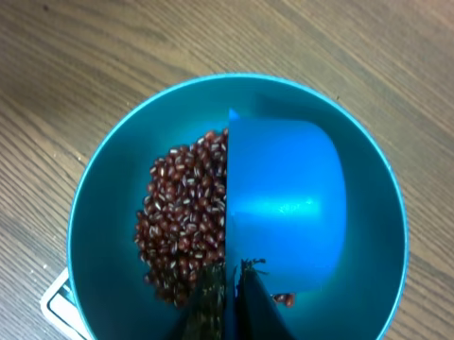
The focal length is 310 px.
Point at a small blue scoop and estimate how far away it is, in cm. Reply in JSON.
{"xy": [285, 229], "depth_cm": 11.4}
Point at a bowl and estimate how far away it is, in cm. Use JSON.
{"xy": [344, 311], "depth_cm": 17.7}
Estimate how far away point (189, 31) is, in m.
0.261
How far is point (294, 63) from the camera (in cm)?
26.6
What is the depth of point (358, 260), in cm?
18.5
